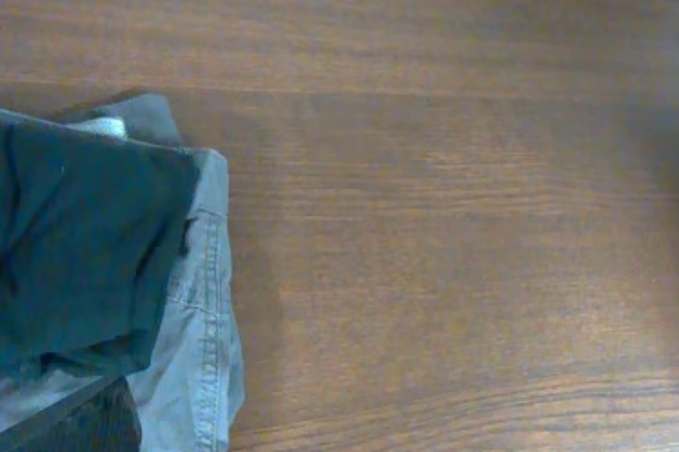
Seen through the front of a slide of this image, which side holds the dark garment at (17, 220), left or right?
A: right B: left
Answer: B
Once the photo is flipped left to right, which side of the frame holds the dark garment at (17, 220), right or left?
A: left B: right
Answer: B
